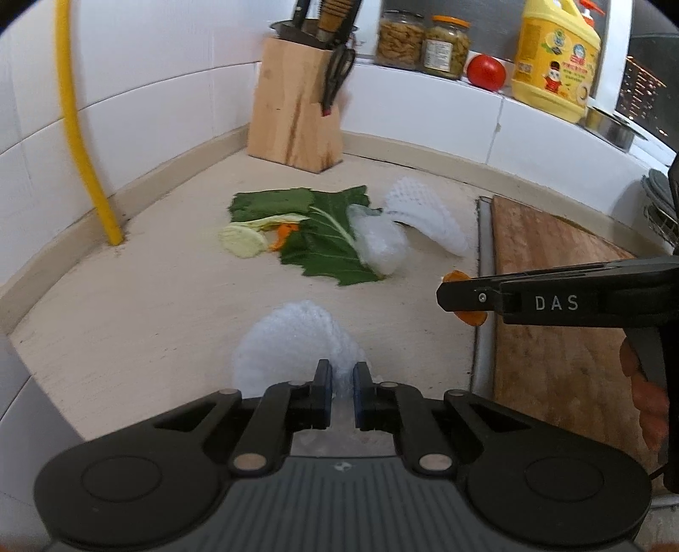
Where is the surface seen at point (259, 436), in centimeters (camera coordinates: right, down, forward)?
(-2.0, 3.4, 6.9)

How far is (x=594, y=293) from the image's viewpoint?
92mm

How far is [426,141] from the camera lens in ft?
1.608

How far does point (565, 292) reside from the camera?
10.3 centimetres

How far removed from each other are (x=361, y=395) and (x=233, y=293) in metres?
0.202

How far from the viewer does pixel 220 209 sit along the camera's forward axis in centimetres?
37.7

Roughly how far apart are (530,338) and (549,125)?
1.286 feet

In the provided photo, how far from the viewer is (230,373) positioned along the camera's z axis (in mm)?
216

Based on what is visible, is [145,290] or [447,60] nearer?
[145,290]

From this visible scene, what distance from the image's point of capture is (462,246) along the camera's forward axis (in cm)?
32.1

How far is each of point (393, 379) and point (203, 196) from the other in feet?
1.155

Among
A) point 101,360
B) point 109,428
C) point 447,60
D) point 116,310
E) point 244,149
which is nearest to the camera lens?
point 109,428

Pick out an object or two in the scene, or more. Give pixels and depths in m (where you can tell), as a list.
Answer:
- tomato (486, 72): 0.386 m
- yellow bottle (556, 64): 0.304 m
- clear plastic bag (380, 249)
- wooden cutting board (559, 368): 0.208 m
- white foam net sleeve (293, 340)
- peel (469, 316)

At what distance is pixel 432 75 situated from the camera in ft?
1.436

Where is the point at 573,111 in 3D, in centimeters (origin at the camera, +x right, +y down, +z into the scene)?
(39.1, -30.5, 35.8)

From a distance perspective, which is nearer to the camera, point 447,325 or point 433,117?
point 447,325

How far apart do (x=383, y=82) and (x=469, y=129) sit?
0.165 metres

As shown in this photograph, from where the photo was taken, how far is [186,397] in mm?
196
